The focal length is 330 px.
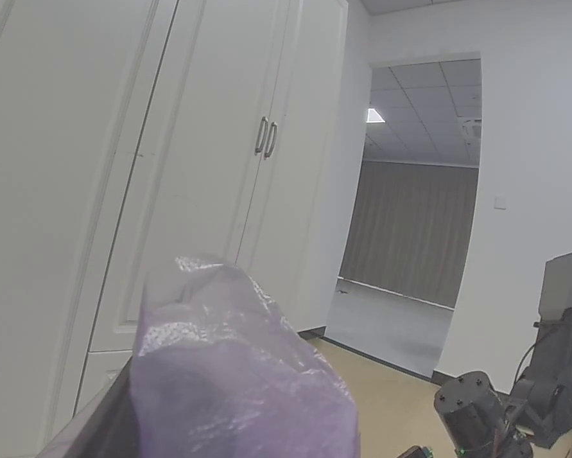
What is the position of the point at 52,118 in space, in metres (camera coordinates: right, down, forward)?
(-0.390, -0.188, 0.451)

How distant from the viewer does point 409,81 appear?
4.027 meters

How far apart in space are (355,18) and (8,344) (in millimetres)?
3150

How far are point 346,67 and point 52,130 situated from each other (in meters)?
2.527

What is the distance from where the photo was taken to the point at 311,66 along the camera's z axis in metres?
1.089

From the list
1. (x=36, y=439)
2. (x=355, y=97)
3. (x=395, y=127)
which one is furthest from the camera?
(x=395, y=127)

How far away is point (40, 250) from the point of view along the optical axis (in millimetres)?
483

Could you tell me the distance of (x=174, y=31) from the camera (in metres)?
0.623

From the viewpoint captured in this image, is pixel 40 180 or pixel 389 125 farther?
pixel 389 125

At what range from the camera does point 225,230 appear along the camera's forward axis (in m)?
0.881

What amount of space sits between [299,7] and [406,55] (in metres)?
2.149

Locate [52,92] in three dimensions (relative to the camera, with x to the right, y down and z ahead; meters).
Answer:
(-0.387, -0.234, 0.440)

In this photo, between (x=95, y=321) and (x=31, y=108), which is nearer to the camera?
(x=31, y=108)

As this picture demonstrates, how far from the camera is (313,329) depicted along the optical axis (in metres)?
2.838

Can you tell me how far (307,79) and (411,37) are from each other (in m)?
2.252

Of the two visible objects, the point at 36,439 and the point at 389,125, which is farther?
the point at 389,125

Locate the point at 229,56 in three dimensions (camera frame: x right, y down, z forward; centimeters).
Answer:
(-12.3, -43.4, 77.4)

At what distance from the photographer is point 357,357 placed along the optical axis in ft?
8.651

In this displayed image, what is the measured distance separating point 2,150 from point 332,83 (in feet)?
3.699

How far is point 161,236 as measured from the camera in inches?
27.86

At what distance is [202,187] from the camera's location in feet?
2.565

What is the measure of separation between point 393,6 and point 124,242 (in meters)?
3.187

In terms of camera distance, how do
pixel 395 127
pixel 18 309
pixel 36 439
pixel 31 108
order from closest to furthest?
pixel 31 108 → pixel 18 309 → pixel 36 439 → pixel 395 127
